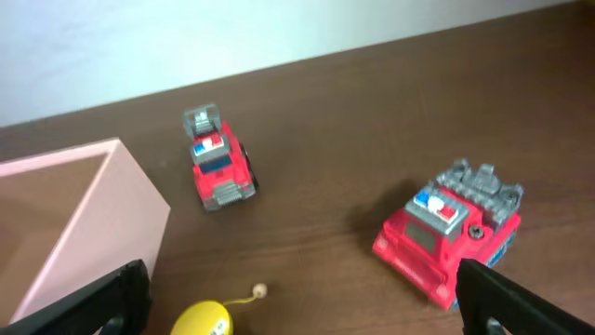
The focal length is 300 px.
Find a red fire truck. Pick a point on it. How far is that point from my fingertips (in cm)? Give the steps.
Where the fingertips would meet: pixel (294, 277), depth ≈ 9.5 cm
Red fire truck: pixel (456, 223), depth ≈ 17.8 cm
Ahead = object depth − fingertip depth = 17.8 − 9.5 = 8.3 cm
Right of the fingertips ≈ 9.6 cm
Down from the fingertips ≈ -0.1 cm
Total distance = √(ahead² + right² + down²) = √(8.3² + 9.6² + (-0.1)²) = 12.7 cm
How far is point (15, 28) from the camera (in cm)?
51.8
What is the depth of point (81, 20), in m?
0.52
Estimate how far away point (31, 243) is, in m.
0.35
